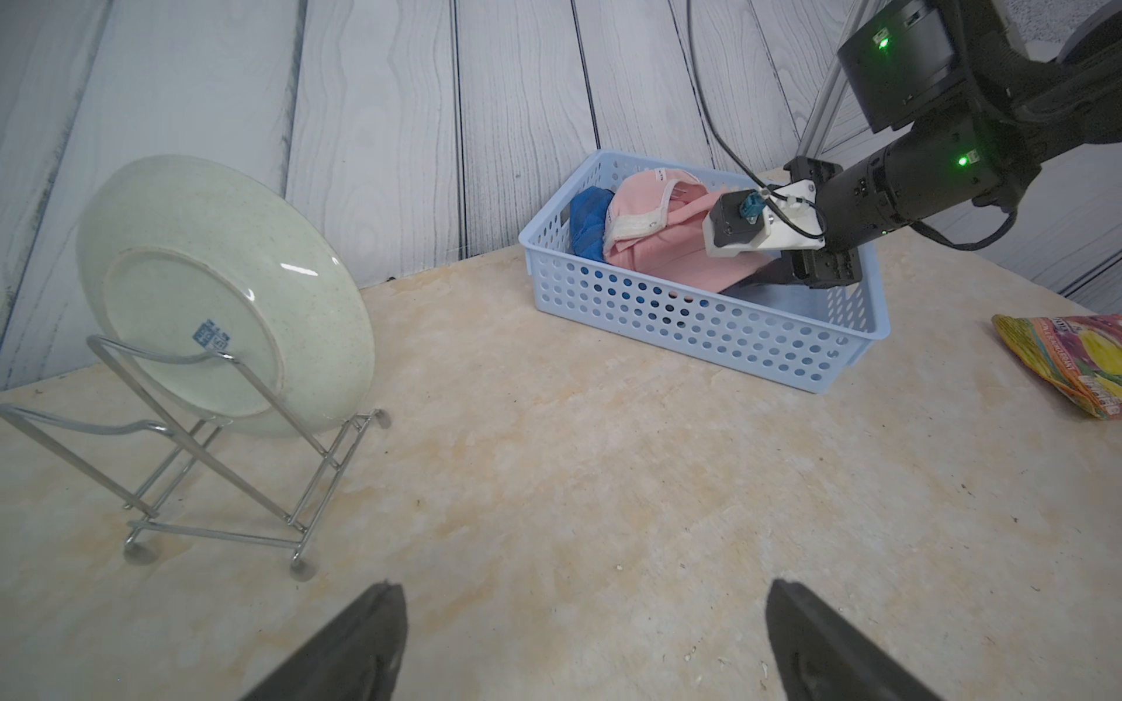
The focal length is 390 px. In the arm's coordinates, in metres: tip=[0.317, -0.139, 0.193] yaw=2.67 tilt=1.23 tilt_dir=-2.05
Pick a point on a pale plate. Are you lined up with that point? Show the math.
Pale plate: pixel (204, 266)
Where the gripper would land if it went straight down: (564, 696)
Offset right in the picture ≈ -0.179 m
Offset up in the picture ≈ 0.135 m
Picture right, in the arm's axes = (cos(yaw), sin(yaw)) = (cos(2.67), sin(2.67)) = (-0.891, 0.454)
Picture up, in the arm's axes = (-sin(yaw), cos(yaw)) = (-0.454, -0.891)
Move = offset right · picture right + offset up · picture up = -0.179 · (-0.891, 0.454) + 0.135 · (-0.454, -0.891) = (0.098, -0.202) m
Goal = tip + move = (0.317, -0.139) + (0.098, -0.202) = (0.415, -0.341) m
Distance to move = √(0.098² + (-0.202)²) = 0.225 m
Lined up (within 0.02 m)? 0.225 ≥ 0.02, so no
